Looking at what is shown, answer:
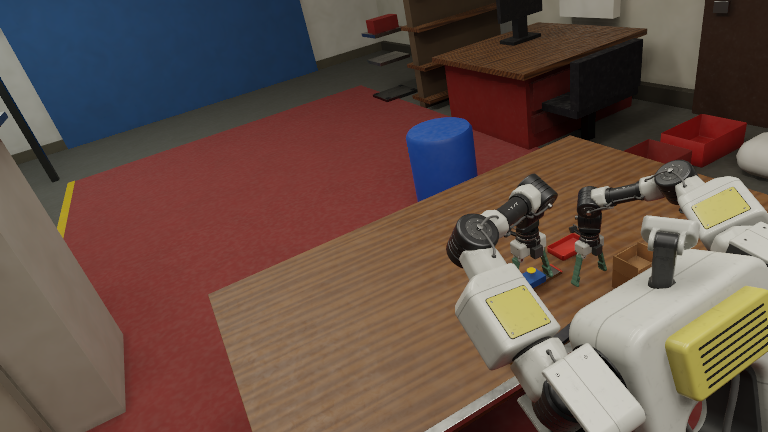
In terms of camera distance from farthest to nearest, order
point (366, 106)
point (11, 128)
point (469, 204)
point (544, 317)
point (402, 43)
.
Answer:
point (402, 43) → point (11, 128) → point (366, 106) → point (469, 204) → point (544, 317)

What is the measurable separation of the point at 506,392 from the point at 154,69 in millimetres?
9396

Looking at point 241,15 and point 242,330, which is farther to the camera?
point 241,15

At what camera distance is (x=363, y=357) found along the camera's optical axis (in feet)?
6.041

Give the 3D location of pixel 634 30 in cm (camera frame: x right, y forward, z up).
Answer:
(261.2, 507.5, 193.4)

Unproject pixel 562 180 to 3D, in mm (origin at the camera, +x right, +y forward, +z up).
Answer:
(985, 2687, 196)

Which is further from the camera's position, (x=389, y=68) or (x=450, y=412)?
(x=389, y=68)

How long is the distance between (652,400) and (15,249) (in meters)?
2.800

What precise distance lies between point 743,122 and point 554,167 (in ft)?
8.410

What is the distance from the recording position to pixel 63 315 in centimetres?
267.6

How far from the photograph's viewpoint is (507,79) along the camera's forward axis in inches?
193.21

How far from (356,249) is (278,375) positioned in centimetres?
82.3

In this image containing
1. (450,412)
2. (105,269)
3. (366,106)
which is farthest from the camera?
(366,106)

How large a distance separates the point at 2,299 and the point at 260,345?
148.6 centimetres

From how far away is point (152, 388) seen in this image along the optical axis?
10.251 feet

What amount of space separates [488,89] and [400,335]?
155.90 inches

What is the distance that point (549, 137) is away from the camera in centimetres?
511.2

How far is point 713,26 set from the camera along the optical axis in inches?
178.64

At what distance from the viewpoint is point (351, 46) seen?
420.67 inches

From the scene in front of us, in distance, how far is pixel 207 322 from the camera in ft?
11.830

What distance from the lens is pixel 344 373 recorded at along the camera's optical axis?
179.1cm

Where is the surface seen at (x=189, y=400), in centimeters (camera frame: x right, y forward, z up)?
(-118.8, 297.2, -112.7)

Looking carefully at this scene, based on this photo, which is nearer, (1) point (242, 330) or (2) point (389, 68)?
(1) point (242, 330)
